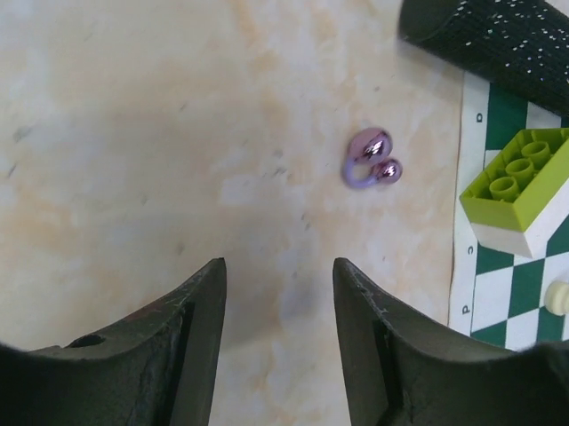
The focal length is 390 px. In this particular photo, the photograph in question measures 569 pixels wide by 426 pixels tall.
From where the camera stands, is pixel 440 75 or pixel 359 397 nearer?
pixel 359 397

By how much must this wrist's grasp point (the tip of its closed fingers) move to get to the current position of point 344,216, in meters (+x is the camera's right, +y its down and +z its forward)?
(0.030, -0.020, 0.029)

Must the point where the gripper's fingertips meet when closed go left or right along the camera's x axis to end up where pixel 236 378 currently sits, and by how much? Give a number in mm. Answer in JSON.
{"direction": "left", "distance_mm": 19}

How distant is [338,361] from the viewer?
19.0 centimetres

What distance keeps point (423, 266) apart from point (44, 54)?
19.1cm

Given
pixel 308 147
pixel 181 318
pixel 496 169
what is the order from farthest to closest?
1. pixel 496 169
2. pixel 308 147
3. pixel 181 318

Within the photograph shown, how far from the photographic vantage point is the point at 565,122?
247mm

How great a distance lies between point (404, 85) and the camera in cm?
18.3

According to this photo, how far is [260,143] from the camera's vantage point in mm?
153

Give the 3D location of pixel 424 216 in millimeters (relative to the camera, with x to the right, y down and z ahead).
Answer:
(74, 2, 202)

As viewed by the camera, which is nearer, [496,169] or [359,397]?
[359,397]

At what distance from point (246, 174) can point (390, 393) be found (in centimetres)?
10.2

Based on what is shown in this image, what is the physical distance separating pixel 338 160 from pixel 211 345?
0.317 ft

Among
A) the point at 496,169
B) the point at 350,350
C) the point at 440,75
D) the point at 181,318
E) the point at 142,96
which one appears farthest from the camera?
the point at 496,169

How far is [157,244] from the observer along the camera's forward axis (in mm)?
141

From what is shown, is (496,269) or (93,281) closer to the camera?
(93,281)

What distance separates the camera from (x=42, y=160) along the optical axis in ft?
0.396

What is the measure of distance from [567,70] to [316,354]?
0.182m

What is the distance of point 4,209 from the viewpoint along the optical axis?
11.8cm

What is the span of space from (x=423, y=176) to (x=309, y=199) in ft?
0.226

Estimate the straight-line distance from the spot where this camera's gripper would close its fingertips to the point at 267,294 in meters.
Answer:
0.022

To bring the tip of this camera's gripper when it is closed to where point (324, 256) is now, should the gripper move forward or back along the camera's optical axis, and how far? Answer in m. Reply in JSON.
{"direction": "forward", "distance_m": 0.027}

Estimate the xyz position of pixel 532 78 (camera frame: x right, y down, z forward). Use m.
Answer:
(0.118, -0.064, 0.179)

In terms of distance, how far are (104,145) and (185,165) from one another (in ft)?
0.090

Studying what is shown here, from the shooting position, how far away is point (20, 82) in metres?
0.115

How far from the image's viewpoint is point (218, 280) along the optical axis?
0.128 m

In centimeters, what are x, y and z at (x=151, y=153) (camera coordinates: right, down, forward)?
(-4.7, -2.1, 13.5)
